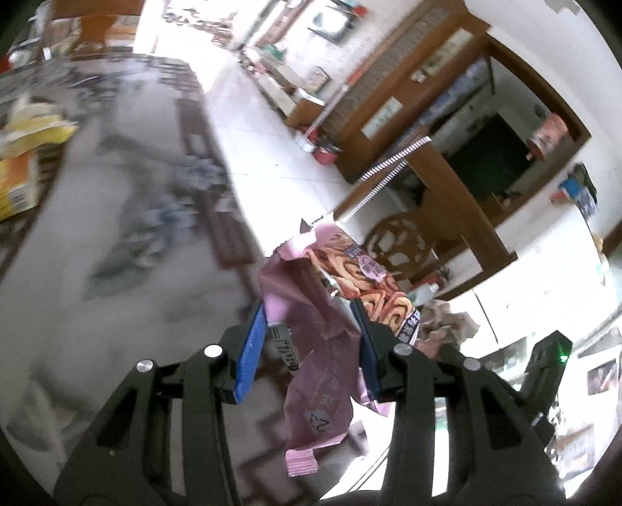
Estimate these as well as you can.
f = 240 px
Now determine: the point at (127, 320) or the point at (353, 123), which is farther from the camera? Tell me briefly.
the point at (353, 123)
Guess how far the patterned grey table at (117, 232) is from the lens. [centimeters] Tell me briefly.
16.8 centimetres or so.
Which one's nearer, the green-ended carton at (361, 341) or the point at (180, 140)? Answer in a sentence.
I can't see the green-ended carton here.
